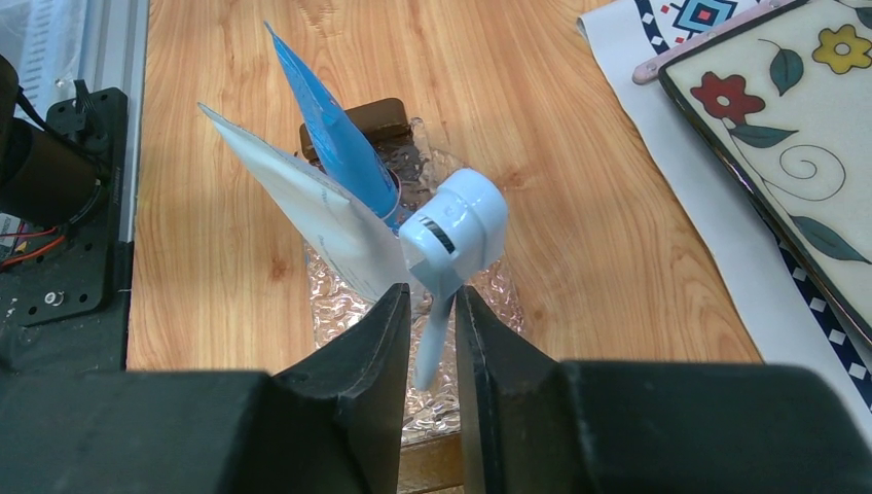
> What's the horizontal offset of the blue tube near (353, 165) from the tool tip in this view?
Roughly 2.6 centimetres to the left for the blue tube near (353, 165).
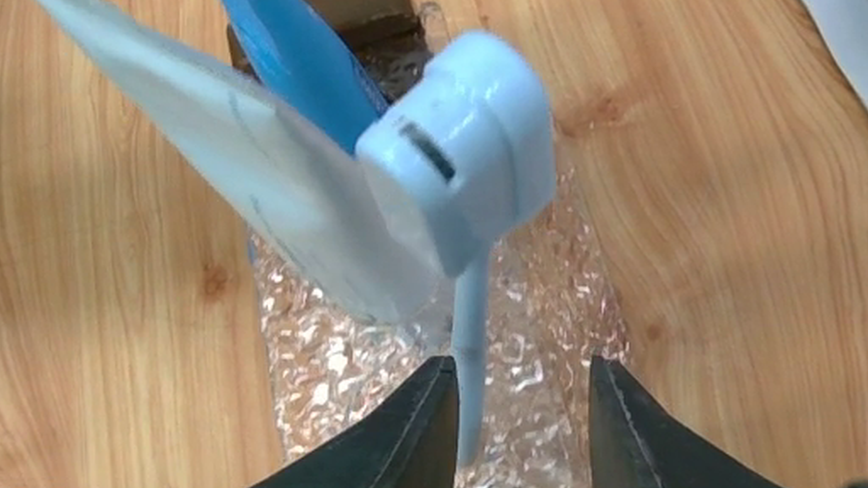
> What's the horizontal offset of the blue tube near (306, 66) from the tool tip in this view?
Roughly 4.4 centimetres to the left for the blue tube near (306, 66).
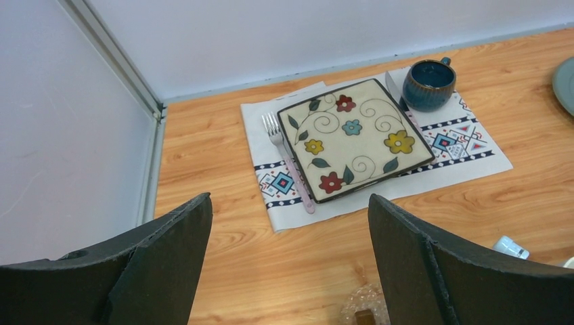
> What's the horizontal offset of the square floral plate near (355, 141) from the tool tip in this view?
Roughly 11.3 centimetres to the right for the square floral plate near (355, 141).
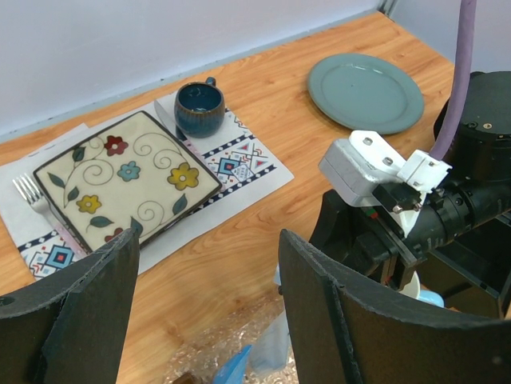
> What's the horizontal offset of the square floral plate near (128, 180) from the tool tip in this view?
Roughly 12.7 centimetres to the left for the square floral plate near (128, 180).
